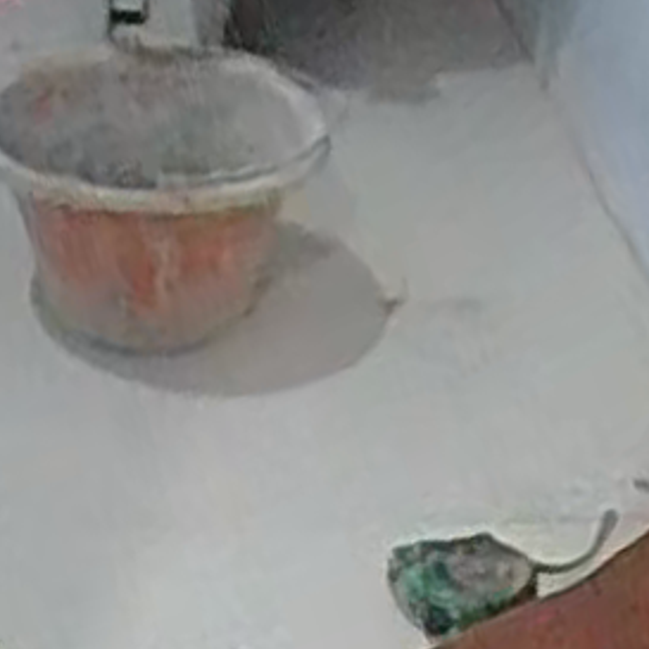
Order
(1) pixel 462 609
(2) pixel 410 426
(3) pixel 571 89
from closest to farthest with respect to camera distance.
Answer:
(1) pixel 462 609
(2) pixel 410 426
(3) pixel 571 89

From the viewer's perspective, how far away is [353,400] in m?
1.298

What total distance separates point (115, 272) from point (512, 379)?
36.6 centimetres

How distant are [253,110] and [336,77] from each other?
0.253 m

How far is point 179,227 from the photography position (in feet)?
3.829

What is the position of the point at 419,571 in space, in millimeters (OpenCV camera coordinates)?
(58, 151, 1034)

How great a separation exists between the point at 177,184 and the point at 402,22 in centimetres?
47.3

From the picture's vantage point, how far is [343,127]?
127.3cm

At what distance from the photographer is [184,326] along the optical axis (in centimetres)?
123.2

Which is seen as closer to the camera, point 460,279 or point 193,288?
point 193,288

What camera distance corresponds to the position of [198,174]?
1190 millimetres

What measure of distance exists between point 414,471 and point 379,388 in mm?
73

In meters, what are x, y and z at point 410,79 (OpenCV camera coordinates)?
(0.078, -0.226, 1.601)

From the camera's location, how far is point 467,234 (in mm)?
1365

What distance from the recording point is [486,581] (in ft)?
3.416

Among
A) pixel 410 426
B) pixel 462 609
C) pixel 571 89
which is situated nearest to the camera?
pixel 462 609

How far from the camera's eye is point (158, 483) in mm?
1203

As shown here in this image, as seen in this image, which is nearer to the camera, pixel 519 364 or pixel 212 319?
pixel 212 319

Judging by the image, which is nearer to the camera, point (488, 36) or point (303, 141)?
point (303, 141)

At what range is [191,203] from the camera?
1166 mm

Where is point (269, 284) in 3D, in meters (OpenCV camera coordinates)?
(-0.041, -0.030, 1.260)

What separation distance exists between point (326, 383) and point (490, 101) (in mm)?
411

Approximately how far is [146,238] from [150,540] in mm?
215
